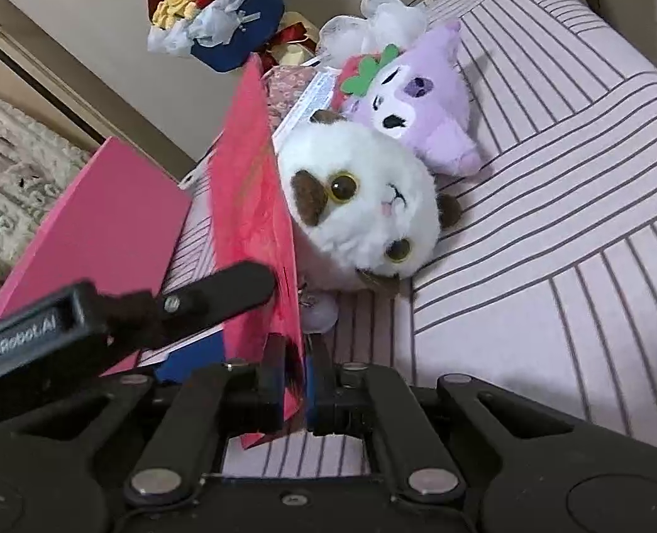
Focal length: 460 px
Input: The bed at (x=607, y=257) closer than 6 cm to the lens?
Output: no
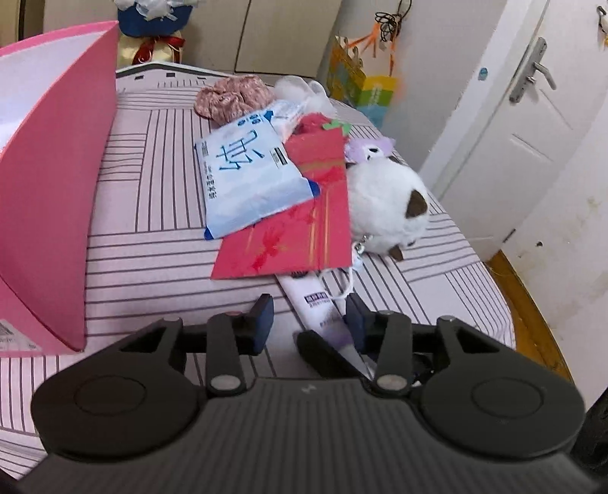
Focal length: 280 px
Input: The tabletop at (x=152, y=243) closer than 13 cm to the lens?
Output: no
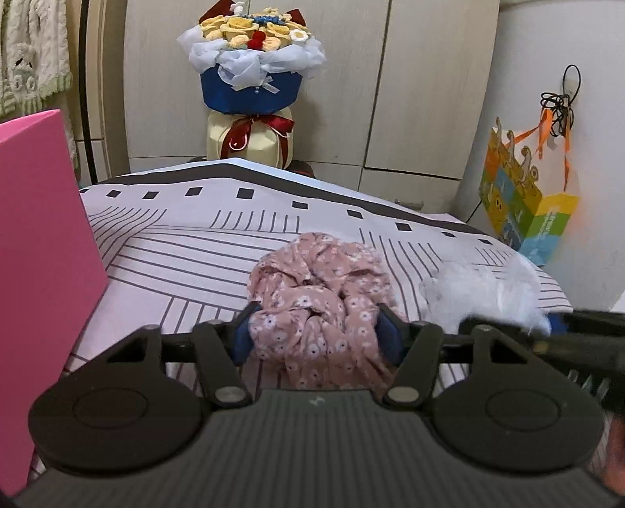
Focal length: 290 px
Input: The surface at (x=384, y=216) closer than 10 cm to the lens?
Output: no
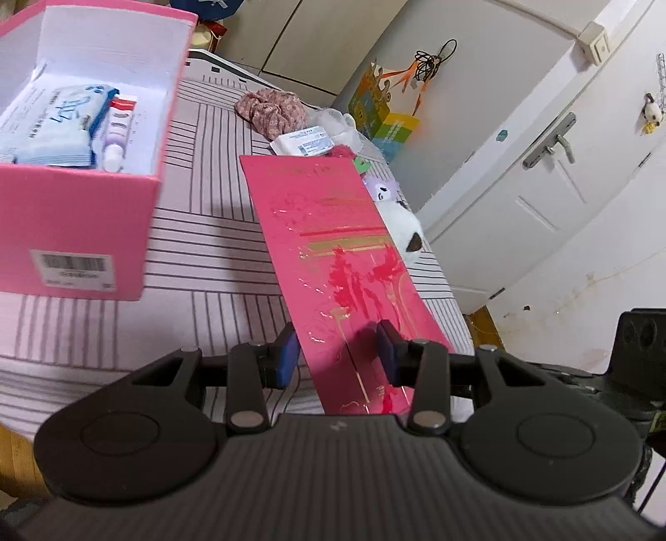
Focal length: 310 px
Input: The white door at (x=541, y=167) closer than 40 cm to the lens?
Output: no
